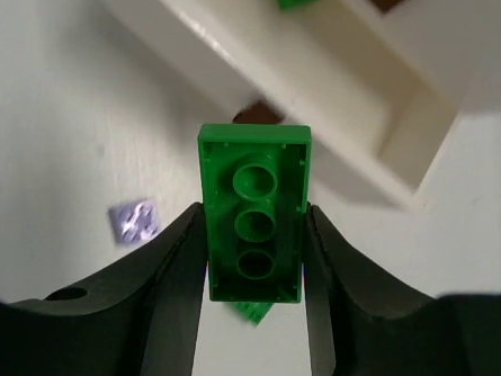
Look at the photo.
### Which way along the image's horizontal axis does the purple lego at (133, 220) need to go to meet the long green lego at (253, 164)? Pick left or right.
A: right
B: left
A: right

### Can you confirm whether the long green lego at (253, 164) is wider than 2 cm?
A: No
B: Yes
B: Yes

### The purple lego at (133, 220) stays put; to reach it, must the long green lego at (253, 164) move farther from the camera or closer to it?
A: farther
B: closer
A: farther

